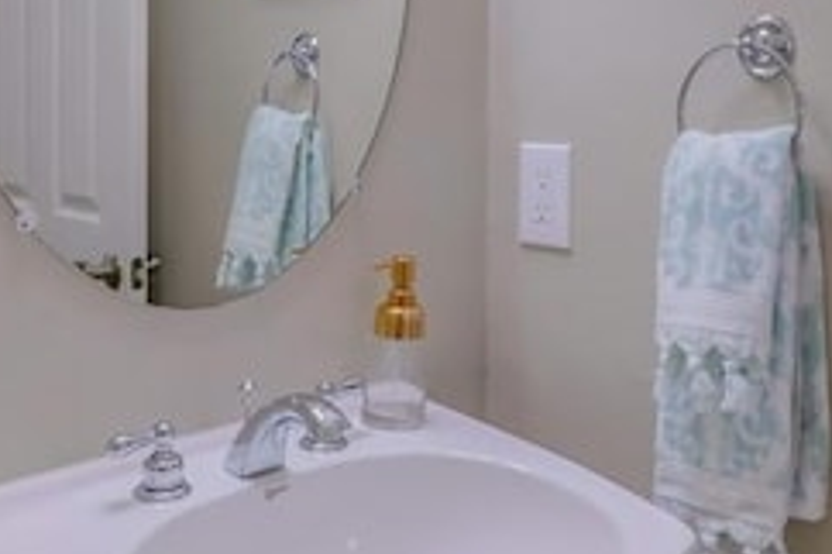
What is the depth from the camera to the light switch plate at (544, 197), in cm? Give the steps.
Opposite edges: (544, 142), (544, 250)
Physical size parallel to the image plane ≈ 13.9 cm
Size in the image = 250 − 142 = 108 px
Focal length ≈ 1140 px
Distance from the camera = focal length × physical size ÷ size in the image = 1140 × 13.9 ÷ 108 = 146.7 cm
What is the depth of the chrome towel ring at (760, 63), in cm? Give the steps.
Opposite edges: (674, 98), (803, 98)
Physical size parallel to the image plane ≈ 13.9 cm
Size in the image = 803 − 674 = 129 px
Distance from the camera = focal length × physical size ÷ size in the image = 1140 × 13.9 ÷ 129 = 122.8 cm
